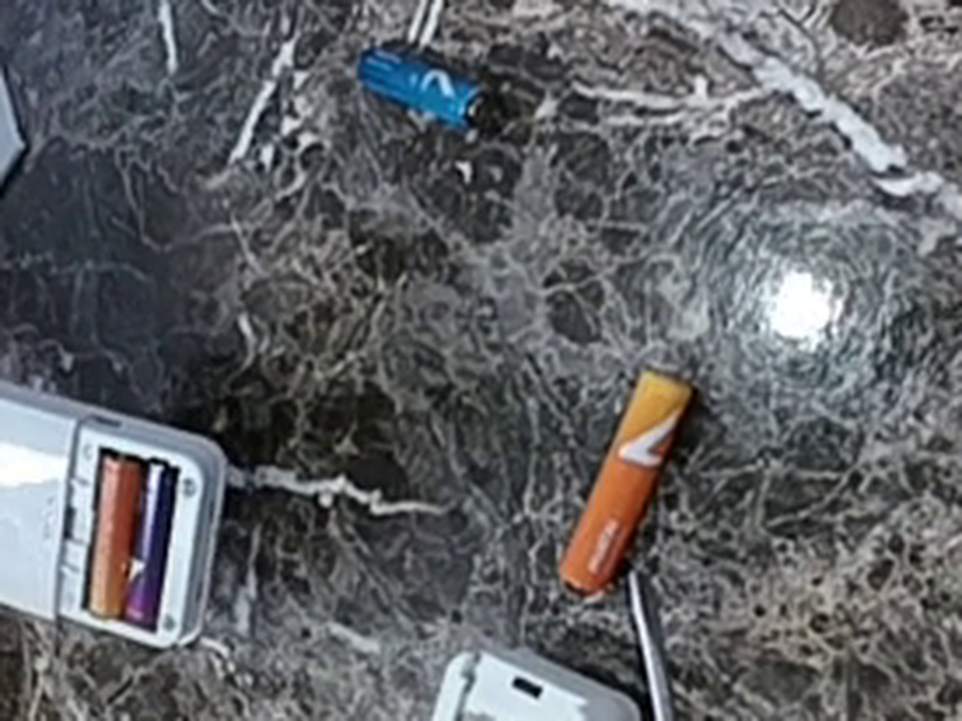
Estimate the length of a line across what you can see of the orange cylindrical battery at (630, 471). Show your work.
Real size: about 4.3 cm
Edge pixels: (582, 588), (669, 378)
Apparent size = sqrt((669 - 582)^2 + (588 - 378)^2) = 227 px
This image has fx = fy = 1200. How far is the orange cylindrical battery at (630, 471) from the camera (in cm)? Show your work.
Depth = focal length * real size / apparent size = 1200 * 4.3 / 227 = 22.7 cm
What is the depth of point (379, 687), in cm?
26.1
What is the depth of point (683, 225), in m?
0.231
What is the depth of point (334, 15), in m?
0.325
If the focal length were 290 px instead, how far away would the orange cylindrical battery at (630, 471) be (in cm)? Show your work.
Depth = focal length * real size / apparent size = 290 * 4.3 / 227 = 5.5 cm
